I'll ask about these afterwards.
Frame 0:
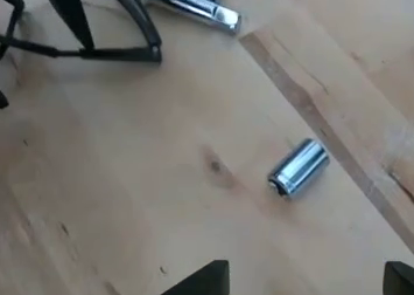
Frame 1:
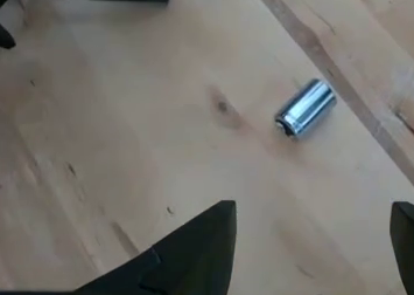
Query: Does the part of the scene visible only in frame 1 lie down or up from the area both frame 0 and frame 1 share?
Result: down
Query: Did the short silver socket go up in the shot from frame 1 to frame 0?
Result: no
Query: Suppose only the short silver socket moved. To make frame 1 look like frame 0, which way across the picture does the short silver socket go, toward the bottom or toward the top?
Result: toward the bottom
